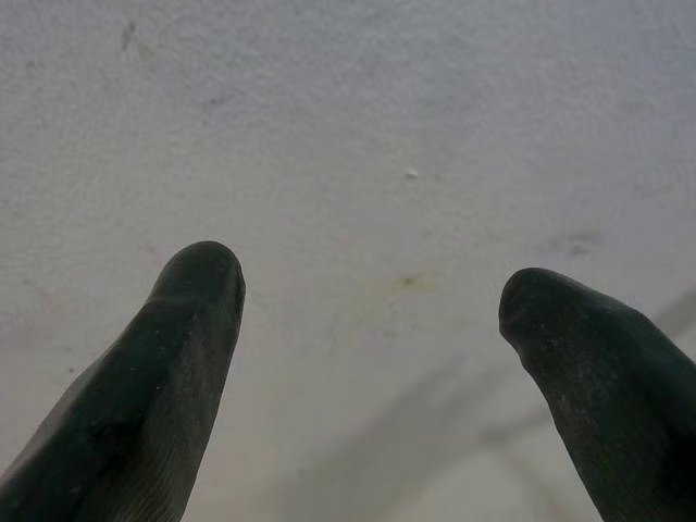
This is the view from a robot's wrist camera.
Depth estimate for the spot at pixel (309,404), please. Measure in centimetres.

30

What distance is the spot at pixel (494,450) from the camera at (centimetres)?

35

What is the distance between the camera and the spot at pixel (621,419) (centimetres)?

7

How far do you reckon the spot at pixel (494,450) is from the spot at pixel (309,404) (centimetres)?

16

